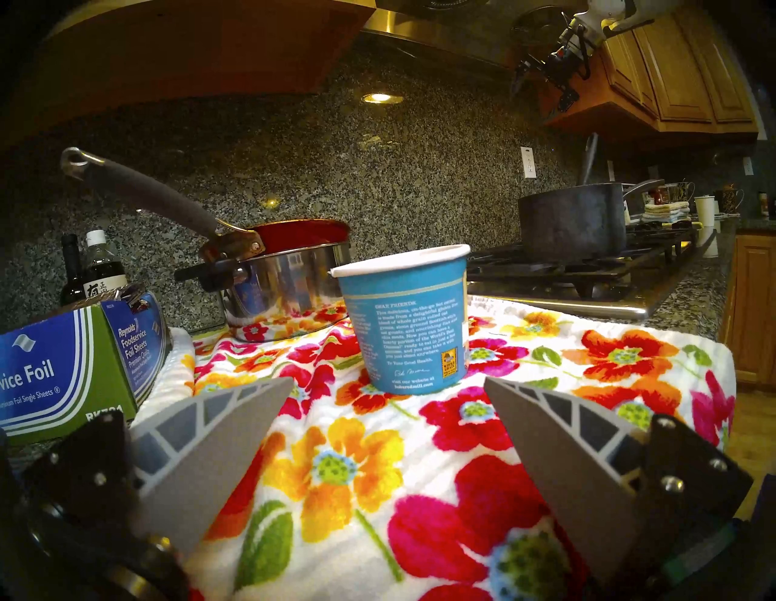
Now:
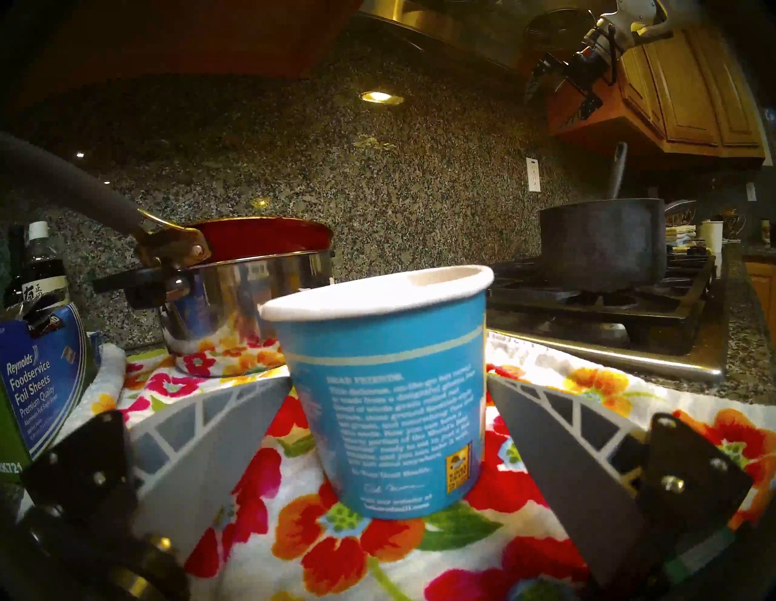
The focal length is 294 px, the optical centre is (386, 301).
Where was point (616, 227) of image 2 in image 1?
[575, 209]
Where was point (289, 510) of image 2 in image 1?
[342, 388]
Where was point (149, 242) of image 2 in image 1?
[218, 242]
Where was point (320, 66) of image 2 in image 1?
[326, 81]
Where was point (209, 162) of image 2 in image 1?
[238, 174]
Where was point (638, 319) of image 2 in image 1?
[584, 277]
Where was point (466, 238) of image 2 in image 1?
[466, 225]
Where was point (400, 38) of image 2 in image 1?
[395, 48]
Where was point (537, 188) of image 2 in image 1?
[533, 174]
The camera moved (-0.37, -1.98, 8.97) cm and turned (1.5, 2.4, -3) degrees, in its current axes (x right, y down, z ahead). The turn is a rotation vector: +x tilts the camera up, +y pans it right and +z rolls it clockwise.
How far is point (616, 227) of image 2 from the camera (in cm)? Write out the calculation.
Same point in image 1: (575, 209)
Lens distortion: too large to triangulate
Depth ≈ 27.2 cm
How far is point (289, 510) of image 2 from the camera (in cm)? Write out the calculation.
Same point in image 1: (342, 388)
Lens distortion: too large to triangulate
Depth ≈ 10.6 cm
